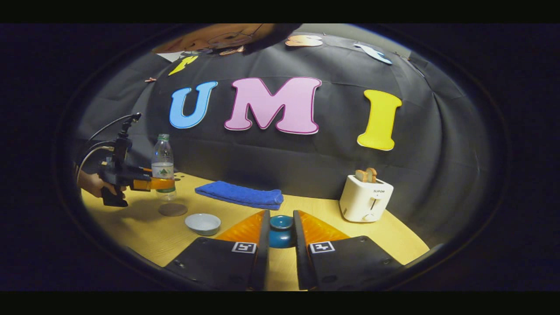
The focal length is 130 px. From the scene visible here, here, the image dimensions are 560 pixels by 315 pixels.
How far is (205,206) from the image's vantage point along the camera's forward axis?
367mm

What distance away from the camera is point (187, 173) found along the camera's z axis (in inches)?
25.60

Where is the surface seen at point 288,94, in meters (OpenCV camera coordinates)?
(0.029, -0.317, 0.426)

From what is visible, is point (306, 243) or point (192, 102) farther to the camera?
point (192, 102)

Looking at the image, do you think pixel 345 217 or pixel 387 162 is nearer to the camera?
pixel 345 217

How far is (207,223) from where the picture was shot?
10.09 inches

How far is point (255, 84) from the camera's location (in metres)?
0.428

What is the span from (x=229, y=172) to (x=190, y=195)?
0.733 feet

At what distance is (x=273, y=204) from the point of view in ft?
1.438

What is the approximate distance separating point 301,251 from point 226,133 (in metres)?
0.560

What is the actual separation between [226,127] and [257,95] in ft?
0.652

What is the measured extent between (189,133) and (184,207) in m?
0.449

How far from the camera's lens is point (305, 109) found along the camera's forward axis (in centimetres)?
43.5

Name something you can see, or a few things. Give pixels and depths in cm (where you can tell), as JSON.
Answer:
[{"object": "coaster", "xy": [173, 209]}, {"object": "blue lid", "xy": [281, 232], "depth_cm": 11.2}, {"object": "desk", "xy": [166, 236]}]

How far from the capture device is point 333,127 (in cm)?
43.9

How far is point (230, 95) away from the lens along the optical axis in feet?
1.494

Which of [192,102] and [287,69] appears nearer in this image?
[287,69]

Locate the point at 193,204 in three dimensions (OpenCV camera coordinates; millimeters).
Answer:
(-294, 141, 353)
